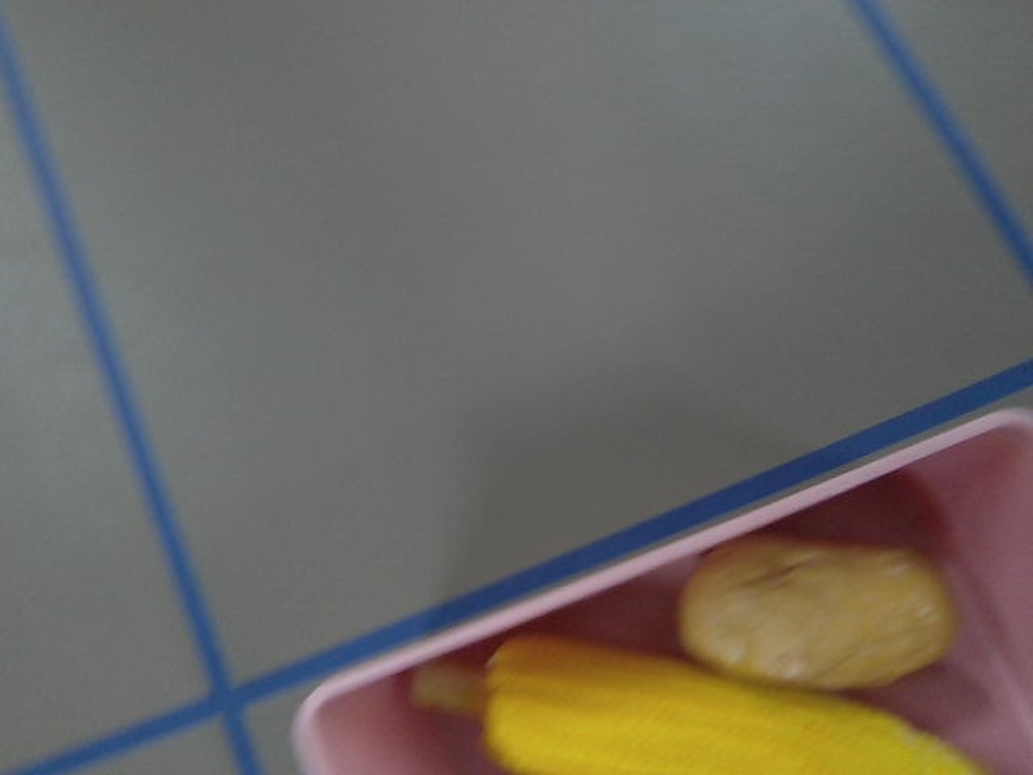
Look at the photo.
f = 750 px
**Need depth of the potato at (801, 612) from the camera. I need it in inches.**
roughly 10.5 inches

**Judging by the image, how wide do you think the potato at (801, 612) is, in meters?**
roughly 0.053 meters

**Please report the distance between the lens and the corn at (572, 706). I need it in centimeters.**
roughly 26.9 centimeters

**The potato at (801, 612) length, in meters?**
roughly 0.097 meters

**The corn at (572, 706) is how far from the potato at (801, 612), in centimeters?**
roughly 8.8 centimeters

